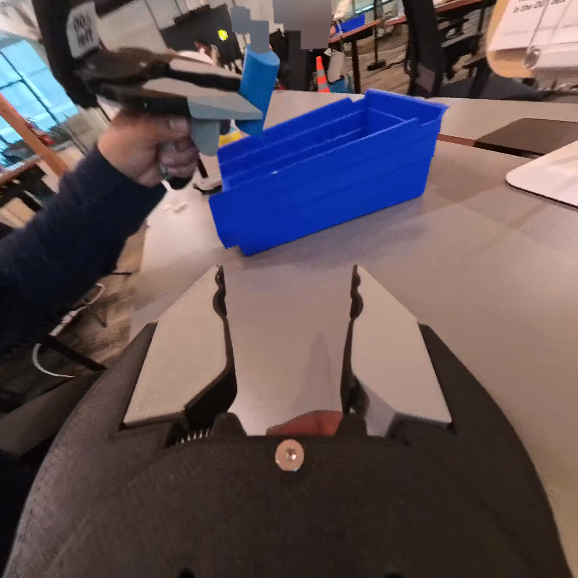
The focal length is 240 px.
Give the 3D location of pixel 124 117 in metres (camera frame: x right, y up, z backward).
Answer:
(-0.163, 0.171, -0.241)

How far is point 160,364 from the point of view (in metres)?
0.073

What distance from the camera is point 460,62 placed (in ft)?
9.081

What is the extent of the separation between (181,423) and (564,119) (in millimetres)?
608

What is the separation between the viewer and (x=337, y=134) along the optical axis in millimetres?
439

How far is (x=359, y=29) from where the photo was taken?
3.270 metres

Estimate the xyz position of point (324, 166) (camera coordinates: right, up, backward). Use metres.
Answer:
(0.041, 0.141, -0.277)

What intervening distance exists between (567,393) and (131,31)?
7747 mm

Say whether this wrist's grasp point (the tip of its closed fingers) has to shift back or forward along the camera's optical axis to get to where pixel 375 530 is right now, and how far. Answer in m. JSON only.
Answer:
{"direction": "back", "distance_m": 0.112}

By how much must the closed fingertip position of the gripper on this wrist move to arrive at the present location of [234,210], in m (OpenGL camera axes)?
(-0.066, 0.081, -0.144)

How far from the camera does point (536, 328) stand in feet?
0.601

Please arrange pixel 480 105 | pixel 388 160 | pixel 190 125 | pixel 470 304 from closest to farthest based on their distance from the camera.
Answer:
pixel 470 304
pixel 190 125
pixel 388 160
pixel 480 105

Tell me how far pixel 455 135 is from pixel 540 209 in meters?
0.253

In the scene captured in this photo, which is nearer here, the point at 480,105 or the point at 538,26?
the point at 538,26

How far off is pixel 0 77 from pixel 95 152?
7503 mm

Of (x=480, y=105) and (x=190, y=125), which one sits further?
(x=480, y=105)

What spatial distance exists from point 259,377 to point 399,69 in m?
5.876

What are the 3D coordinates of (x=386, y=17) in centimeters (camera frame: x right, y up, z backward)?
(182.8, 511.5, -456.5)

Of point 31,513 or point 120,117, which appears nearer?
point 31,513

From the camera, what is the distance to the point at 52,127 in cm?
461.0

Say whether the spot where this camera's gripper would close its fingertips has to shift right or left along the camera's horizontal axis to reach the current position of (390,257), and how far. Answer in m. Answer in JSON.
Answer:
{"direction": "right", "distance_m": 0.116}

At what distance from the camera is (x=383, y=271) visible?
0.266 m

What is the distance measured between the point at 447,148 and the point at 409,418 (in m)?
0.499

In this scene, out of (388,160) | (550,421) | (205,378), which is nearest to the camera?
(205,378)

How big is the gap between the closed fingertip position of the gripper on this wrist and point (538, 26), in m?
0.313

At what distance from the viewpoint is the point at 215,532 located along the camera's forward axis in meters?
0.040

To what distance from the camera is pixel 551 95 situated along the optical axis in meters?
2.013
